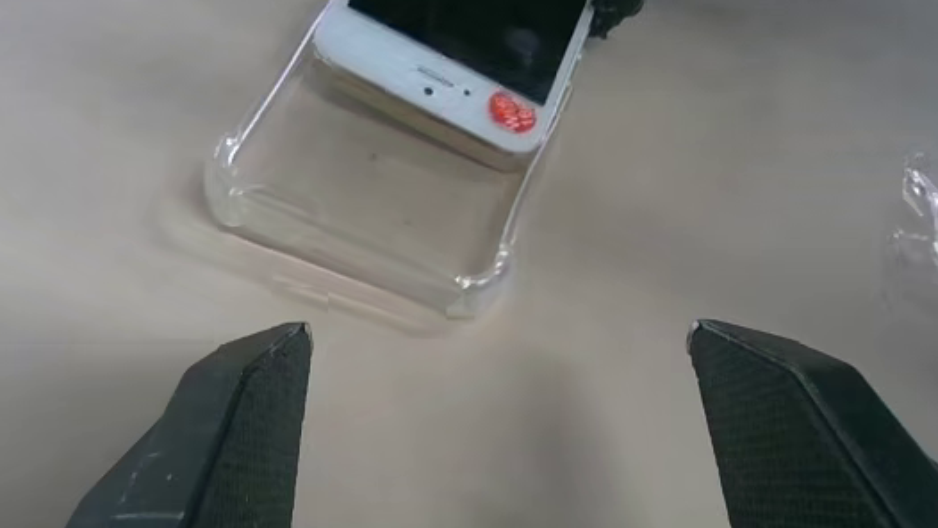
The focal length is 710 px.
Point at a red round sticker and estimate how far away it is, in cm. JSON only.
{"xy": [510, 115], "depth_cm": 14.2}
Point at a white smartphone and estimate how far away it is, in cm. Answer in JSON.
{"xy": [460, 20], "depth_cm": 14.9}
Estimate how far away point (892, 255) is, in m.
0.171
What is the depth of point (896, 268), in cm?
17.0
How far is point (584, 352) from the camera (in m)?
0.133
